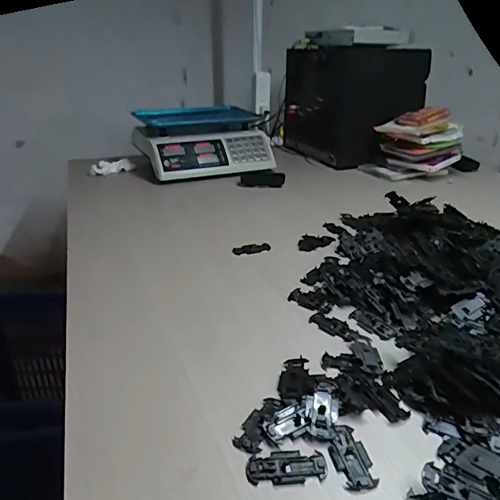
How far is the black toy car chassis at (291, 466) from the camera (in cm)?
37.5
